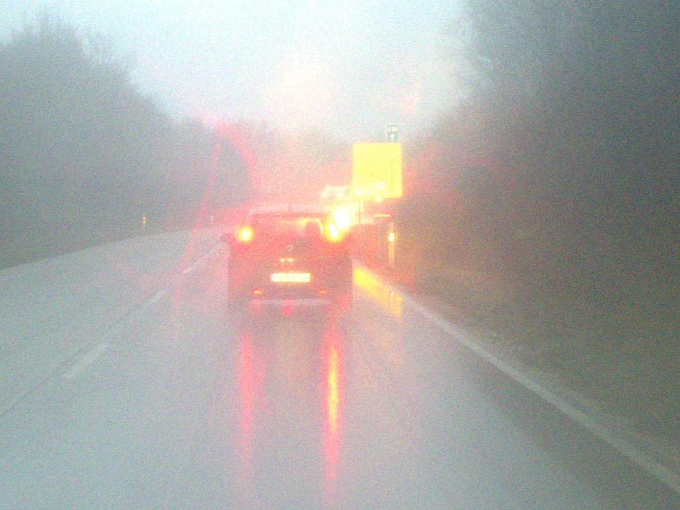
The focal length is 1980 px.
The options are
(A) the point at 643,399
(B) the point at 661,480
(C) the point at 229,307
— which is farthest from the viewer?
(C) the point at 229,307

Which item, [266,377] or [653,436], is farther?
[266,377]

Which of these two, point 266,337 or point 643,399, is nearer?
point 643,399

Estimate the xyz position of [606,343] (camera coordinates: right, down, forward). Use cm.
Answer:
(257, 84, 1919)

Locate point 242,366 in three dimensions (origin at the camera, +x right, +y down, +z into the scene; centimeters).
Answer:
(-124, 142, 2523)

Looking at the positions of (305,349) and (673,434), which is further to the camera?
(305,349)

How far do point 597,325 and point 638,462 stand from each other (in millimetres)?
10999

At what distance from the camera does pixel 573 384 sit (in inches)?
663

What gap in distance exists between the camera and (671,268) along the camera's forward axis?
3442cm

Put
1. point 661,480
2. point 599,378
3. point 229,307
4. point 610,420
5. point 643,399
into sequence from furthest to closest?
point 229,307, point 599,378, point 643,399, point 610,420, point 661,480

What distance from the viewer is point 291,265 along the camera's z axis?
25247 mm

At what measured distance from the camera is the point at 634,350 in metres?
19.3

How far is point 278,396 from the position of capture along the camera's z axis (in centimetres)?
2519

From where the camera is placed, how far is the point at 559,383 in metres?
17.0

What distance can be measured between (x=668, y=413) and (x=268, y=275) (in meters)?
11.8

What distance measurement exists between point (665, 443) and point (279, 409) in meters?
12.8

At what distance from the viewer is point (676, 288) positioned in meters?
34.3

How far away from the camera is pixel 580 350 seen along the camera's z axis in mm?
18970

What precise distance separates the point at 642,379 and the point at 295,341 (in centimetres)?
911

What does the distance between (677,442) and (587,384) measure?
3.62m

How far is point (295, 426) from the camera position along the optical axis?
82.5 ft

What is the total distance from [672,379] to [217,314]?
33.4 ft

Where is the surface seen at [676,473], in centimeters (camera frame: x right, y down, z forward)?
(189, 122, 1123)
